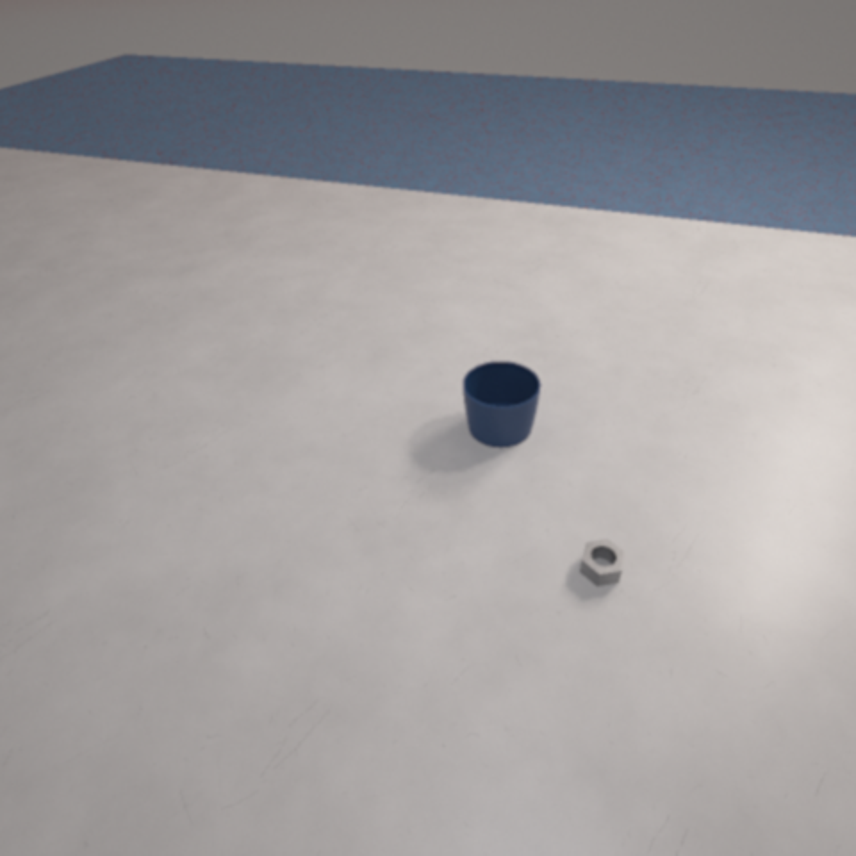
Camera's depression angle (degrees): 41 deg
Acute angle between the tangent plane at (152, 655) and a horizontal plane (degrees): 0 deg
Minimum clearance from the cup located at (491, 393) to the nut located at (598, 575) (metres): 0.11 metres
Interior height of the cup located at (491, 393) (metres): 0.04 metres
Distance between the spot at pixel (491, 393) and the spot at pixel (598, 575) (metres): 0.19 metres
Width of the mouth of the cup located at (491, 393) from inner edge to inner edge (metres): 0.06 metres
